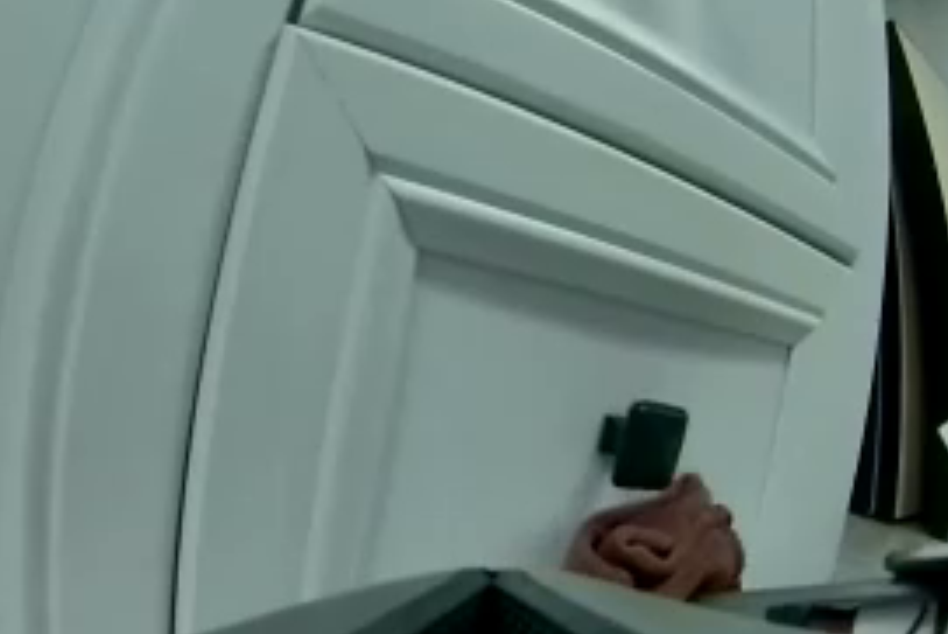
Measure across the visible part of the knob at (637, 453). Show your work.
Actual span ≈ 3.1 cm
Endpoints: (630, 487), (649, 401)
Apparent span = √((649 − 630)² + (487 − 401)²) = 88 px
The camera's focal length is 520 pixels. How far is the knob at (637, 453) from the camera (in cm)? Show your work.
Distance from the camera = focal length × actual span / apparent span = 520 × 3.1 / 88 = 18.3 cm
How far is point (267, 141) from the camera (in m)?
0.125
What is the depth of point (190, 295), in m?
0.121
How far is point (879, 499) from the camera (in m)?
1.414
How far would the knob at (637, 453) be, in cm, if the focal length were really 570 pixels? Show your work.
Distance from the camera = focal length × actual span / apparent span = 570 × 3.1 / 88 = 20.1 cm
